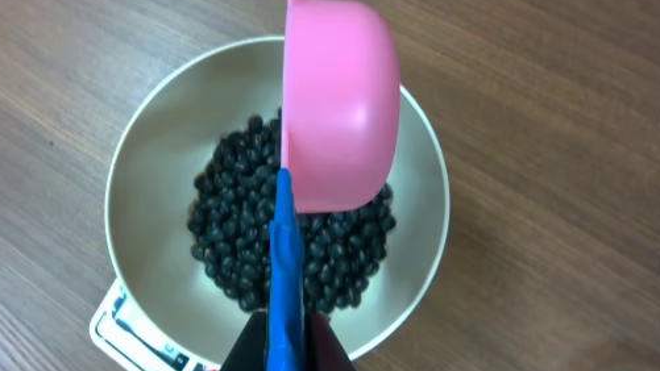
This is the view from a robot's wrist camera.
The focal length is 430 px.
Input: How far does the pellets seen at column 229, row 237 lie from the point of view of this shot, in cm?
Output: Depth: 25 cm.
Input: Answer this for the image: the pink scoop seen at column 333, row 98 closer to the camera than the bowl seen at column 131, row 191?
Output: yep
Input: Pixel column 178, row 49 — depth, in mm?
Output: It's roughly 336 mm from the lens.
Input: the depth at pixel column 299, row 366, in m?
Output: 0.07 m, roughly.
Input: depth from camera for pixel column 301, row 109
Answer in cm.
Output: That's 13 cm.
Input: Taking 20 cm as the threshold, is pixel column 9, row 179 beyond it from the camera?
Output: yep
